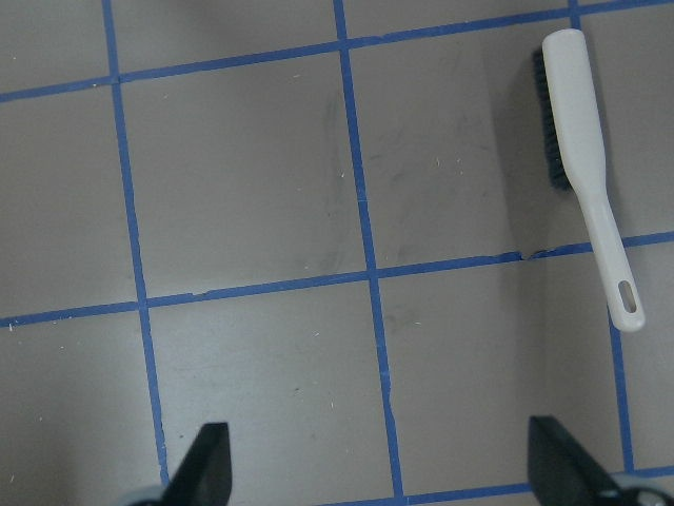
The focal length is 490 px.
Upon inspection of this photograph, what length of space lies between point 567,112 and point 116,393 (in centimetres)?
52.9

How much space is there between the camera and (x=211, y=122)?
0.509 metres

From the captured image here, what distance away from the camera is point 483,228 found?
0.501m

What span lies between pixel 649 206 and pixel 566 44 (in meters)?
0.184

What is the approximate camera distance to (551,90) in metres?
0.449

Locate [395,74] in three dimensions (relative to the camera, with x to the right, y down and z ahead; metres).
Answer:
(0.058, -0.185, 0.500)

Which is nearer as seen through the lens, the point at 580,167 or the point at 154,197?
the point at 580,167

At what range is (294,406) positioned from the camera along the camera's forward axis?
513 millimetres

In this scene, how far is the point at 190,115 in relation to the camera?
1.671 ft

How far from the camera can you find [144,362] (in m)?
0.518

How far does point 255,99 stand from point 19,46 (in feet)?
0.850

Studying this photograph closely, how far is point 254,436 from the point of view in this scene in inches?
20.28

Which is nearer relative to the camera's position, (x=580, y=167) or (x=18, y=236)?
(x=580, y=167)

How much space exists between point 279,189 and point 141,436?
30.1cm

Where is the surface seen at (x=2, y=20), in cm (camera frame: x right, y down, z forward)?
(-35.6, -24.9, 51.4)

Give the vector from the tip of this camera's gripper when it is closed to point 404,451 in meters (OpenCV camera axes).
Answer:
(0.057, 0.147, 0.349)

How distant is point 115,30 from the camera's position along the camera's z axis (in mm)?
510

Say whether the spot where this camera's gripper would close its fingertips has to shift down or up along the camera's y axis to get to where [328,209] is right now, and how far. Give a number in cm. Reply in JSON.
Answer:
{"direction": "up", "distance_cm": 10.5}

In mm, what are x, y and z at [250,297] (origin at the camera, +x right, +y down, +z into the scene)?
(-92, 45, 512)

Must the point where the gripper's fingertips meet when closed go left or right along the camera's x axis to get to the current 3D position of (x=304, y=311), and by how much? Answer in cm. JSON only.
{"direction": "left", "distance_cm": 4.7}

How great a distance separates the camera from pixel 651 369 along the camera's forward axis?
0.497 m

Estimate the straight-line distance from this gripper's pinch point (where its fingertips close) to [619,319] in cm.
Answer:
33.7

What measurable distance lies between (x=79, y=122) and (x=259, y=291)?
260 mm

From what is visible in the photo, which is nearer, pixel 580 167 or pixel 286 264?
pixel 580 167

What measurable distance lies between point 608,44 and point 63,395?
67.3 cm
